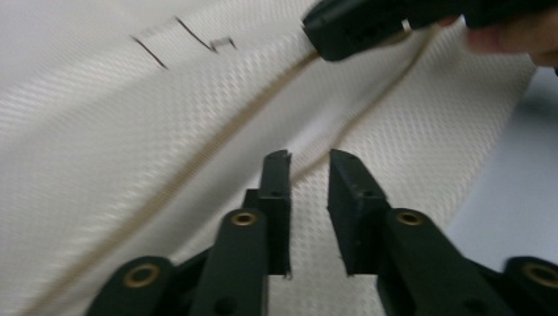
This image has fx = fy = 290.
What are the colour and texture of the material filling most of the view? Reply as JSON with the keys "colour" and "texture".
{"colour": "white", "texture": "woven"}
i need the depth for the spot at (199, 163)
In centimeters, please. Round it.
14 cm
Which is nearest the camera out of the spot at (458, 292) and the spot at (449, 161)?
the spot at (458, 292)
Could you estimate how far the spot at (352, 100) is from the camera, in centimeters? Round it.
16 cm
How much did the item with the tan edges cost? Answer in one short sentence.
The photo can't show what it cost.
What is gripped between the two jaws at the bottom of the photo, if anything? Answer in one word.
Nothing
